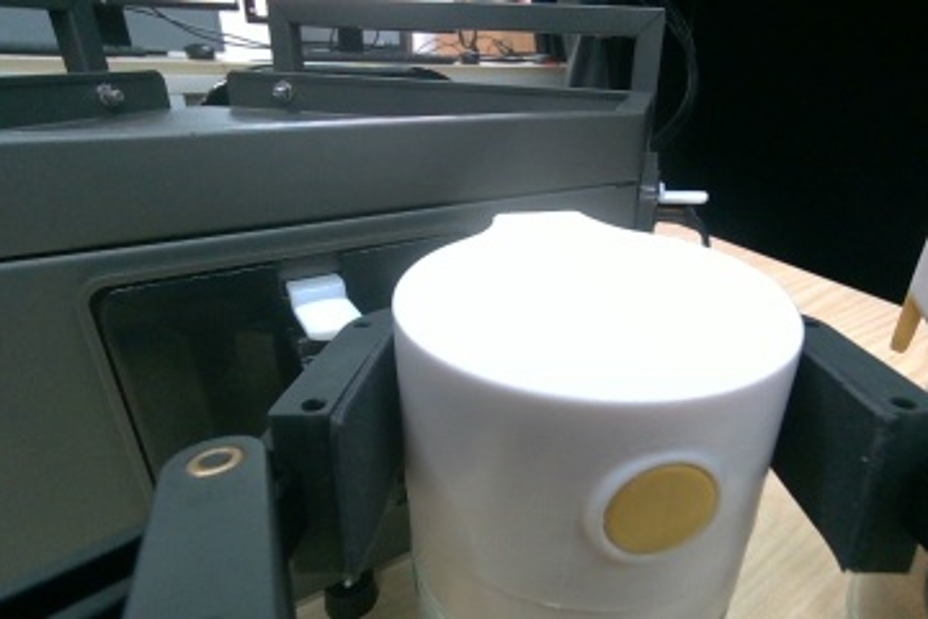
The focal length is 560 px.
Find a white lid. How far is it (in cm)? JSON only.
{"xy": [573, 308], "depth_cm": 8.2}
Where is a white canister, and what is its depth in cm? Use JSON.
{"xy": [596, 341], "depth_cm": 7.4}
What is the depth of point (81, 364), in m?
0.130
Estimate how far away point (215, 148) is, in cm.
12.8
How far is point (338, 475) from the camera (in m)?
0.072
